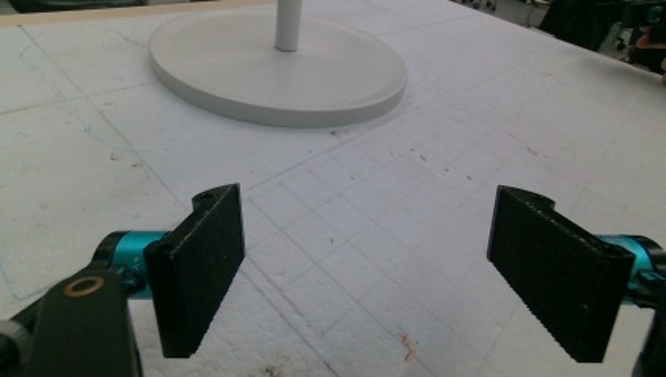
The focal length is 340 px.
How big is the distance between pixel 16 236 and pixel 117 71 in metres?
0.15

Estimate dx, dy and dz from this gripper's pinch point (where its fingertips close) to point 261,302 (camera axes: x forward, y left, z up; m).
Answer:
(0.014, 0.036, -0.035)

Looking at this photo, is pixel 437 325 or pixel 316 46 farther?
pixel 316 46

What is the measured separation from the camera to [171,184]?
165 millimetres

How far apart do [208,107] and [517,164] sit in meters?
0.21

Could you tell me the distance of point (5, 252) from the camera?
0.414 feet

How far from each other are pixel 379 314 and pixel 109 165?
0.15 meters

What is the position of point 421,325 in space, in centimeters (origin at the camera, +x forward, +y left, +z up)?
(13.1, -3.4, -5.3)

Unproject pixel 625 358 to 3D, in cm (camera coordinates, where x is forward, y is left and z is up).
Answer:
(13.5, -11.6, -6.8)

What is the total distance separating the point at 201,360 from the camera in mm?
110

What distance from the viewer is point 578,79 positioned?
1.285ft

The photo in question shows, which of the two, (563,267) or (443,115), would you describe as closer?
(563,267)

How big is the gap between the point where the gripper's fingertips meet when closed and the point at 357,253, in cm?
4.4

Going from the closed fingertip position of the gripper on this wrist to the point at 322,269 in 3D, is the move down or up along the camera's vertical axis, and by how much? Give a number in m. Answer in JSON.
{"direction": "down", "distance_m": 0.026}

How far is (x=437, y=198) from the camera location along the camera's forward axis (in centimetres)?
18.9

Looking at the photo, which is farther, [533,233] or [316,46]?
[316,46]

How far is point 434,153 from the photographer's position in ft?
0.73

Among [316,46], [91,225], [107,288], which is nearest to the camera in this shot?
[107,288]

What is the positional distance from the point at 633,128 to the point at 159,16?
0.46 m

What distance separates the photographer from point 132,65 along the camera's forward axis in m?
0.25

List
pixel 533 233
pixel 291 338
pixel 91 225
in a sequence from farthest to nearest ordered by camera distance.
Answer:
pixel 91 225 > pixel 291 338 > pixel 533 233

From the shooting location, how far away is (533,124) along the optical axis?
27.9cm

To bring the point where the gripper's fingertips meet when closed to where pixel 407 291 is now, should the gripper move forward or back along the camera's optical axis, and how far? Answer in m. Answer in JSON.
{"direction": "forward", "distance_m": 0.028}

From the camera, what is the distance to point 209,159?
183mm

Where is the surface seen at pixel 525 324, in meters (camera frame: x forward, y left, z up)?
(0.139, -0.079, -0.055)

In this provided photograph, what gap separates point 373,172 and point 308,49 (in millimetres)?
153

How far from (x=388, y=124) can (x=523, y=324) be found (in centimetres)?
14.9
